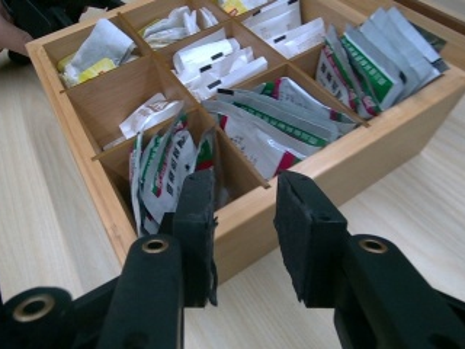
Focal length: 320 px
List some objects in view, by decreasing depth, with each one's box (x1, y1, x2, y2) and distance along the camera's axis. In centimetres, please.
1. white paper packet: [247, 3, 302, 41], 26.1 cm
2. white paper packet: [267, 17, 326, 58], 24.9 cm
3. white paper packet: [173, 38, 240, 73], 24.2 cm
4. white paper packet: [190, 57, 267, 100], 20.3 cm

